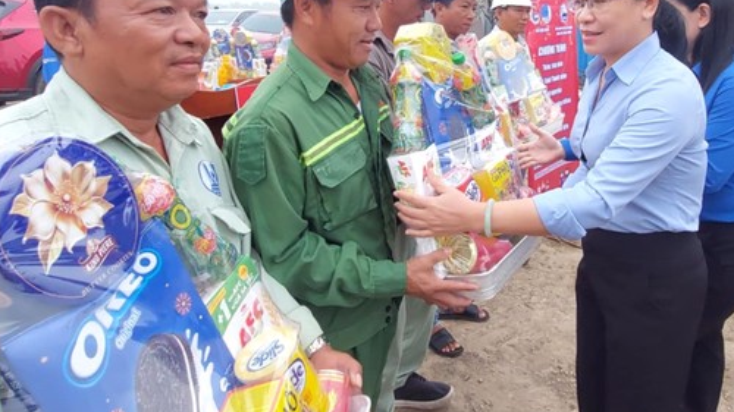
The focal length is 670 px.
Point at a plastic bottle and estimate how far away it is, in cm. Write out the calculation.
Position in the image: (407, 106)
Edges: (404, 49), (410, 151)
Apparent span = sqrt((410 - 404)**2 + (151 - 49)**2) = 102 px
Physical span ~ 21.6 cm
Distance from the camera = focal length * physical span / apparent span = 670 * 21.6 / 102 = 141.9 cm
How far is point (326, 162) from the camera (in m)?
1.326
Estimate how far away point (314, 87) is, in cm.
136.1
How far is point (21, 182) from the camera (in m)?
0.745
